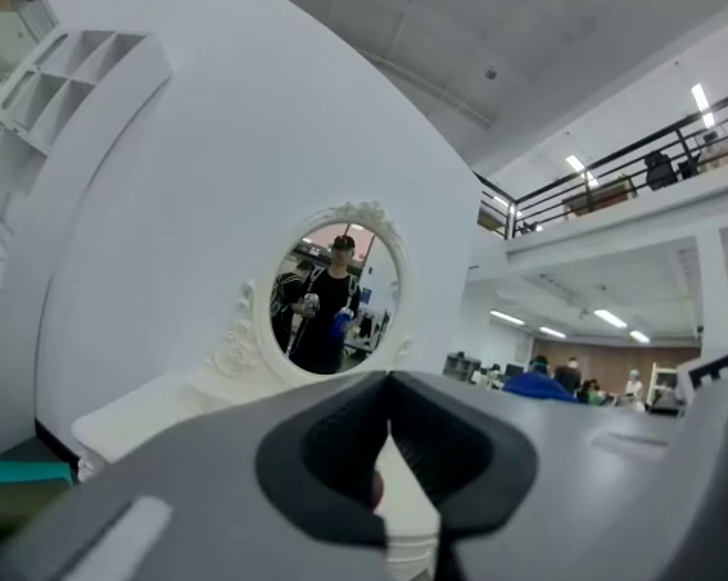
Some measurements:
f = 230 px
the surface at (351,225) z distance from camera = 878 mm
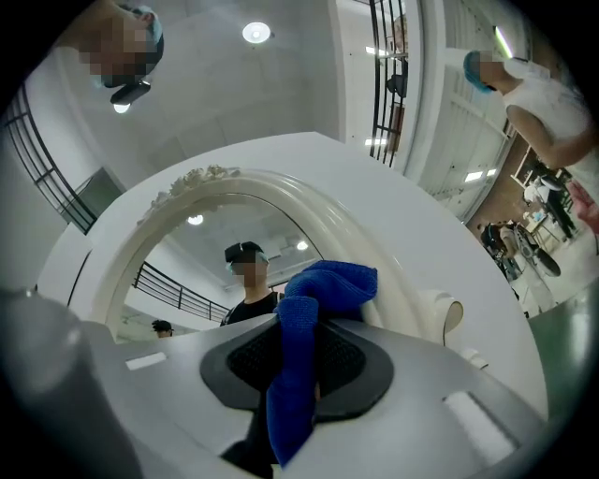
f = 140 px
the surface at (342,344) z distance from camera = 66 mm
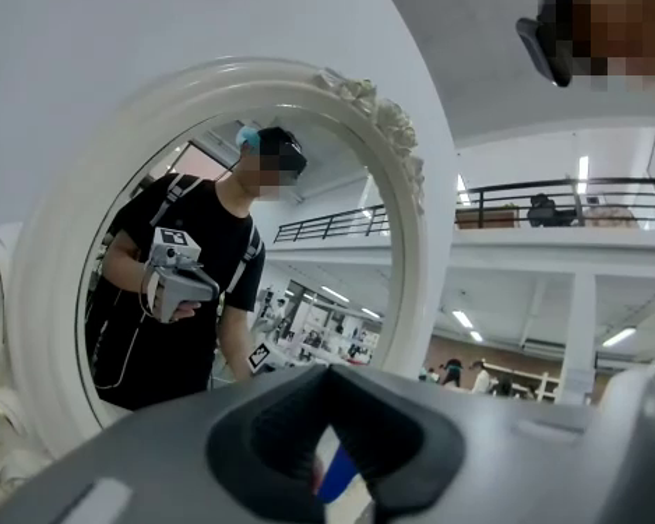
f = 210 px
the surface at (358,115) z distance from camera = 265 mm
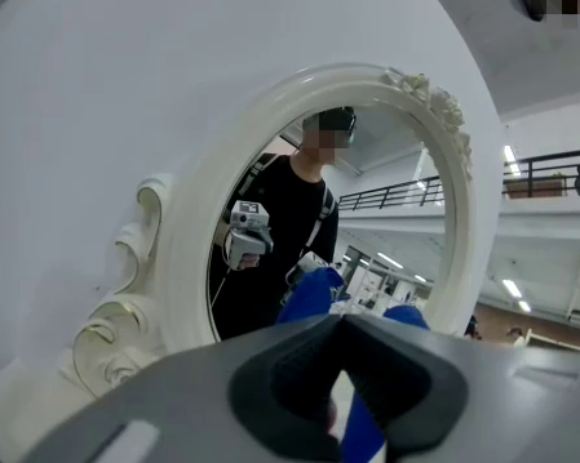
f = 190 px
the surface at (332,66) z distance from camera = 213 mm
